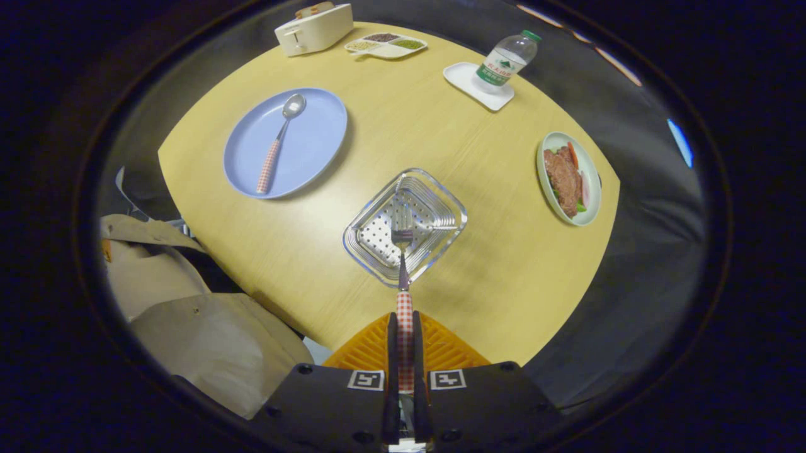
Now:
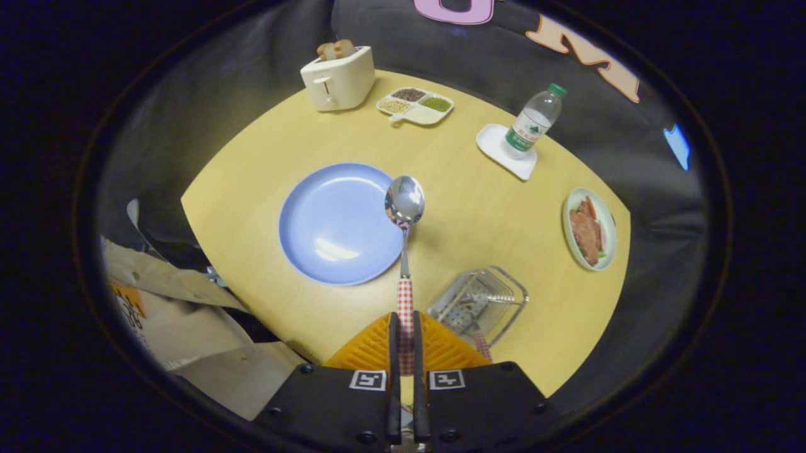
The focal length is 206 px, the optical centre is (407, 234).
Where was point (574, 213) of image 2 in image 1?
[551, 153]
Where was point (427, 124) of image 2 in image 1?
[393, 57]
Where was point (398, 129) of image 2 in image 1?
[361, 63]
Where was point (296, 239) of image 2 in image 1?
[243, 168]
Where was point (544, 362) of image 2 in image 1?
[505, 321]
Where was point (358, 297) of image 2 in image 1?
[293, 222]
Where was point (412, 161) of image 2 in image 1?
[368, 88]
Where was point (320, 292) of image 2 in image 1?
[260, 218]
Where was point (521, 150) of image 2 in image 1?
[493, 85]
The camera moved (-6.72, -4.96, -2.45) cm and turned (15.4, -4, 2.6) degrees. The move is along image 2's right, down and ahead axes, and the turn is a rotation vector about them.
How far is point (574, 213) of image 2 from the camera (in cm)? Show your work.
In image 1: (551, 153)
Lens distortion: too large to triangulate
Estimated depth ≈ 30.7 cm
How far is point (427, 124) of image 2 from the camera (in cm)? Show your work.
In image 1: (393, 57)
Lens distortion: too large to triangulate
Estimated depth ≈ 37.3 cm
